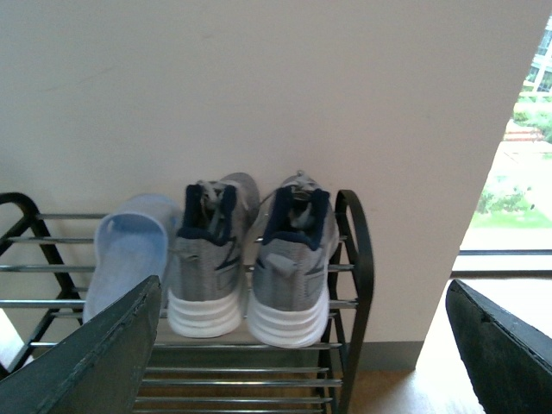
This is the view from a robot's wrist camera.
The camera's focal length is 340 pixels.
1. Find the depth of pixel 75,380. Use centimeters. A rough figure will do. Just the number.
6
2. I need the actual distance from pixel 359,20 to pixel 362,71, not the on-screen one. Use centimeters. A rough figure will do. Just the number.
6
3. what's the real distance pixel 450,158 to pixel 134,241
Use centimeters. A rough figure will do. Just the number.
45
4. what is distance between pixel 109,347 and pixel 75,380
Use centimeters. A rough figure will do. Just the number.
1
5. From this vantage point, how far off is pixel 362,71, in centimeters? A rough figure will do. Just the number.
43
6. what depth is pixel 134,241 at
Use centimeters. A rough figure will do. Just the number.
41
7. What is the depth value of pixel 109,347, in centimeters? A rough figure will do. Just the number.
7
